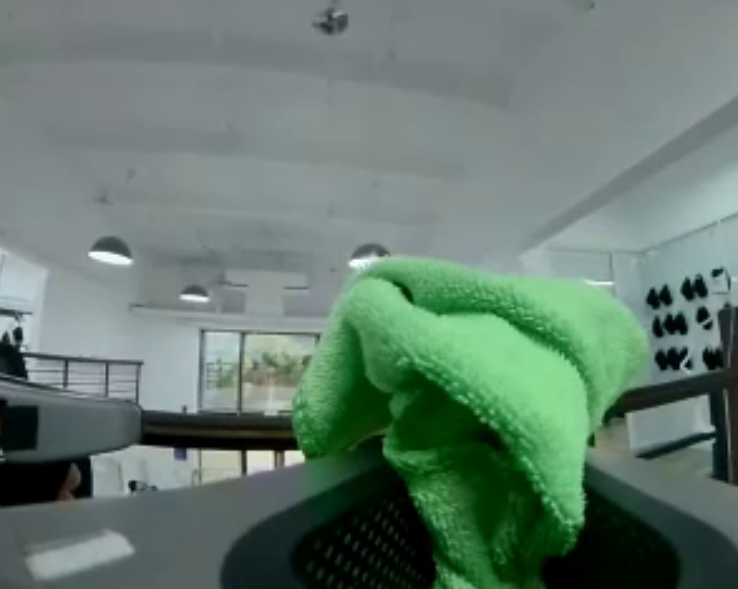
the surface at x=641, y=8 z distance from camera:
4.6 feet.
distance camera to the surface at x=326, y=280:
22.1 feet.
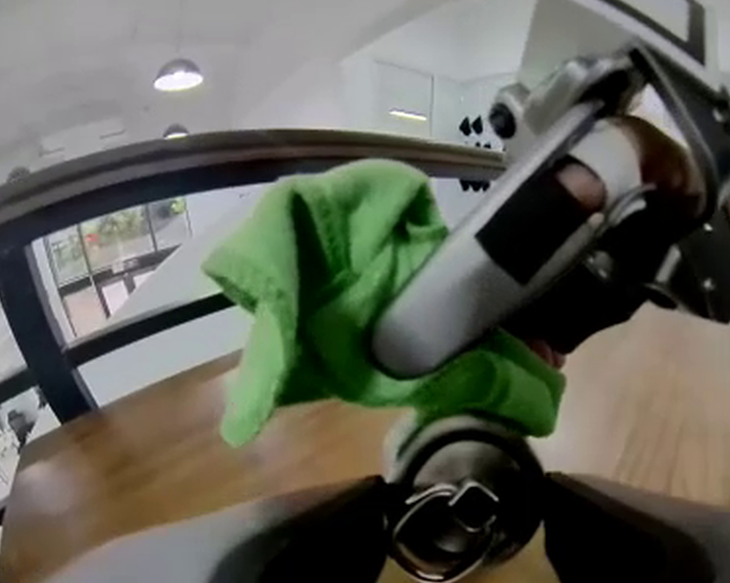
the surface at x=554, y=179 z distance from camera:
0.3 feet.
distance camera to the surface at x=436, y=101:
10.8 feet.
